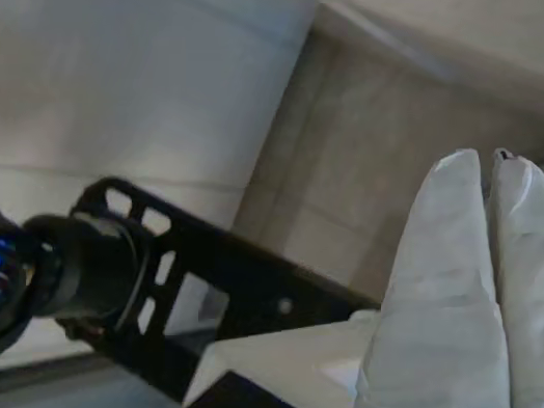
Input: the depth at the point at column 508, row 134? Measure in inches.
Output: approx. 47.1 inches
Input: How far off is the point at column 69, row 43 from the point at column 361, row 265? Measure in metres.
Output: approx. 0.701 metres
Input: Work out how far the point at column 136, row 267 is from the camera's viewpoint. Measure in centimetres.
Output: approx. 61.0 centimetres
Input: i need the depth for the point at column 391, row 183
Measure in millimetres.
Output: approx. 1345 millimetres
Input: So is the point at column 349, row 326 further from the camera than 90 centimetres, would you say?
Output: nope
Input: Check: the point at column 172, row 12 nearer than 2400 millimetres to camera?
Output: yep
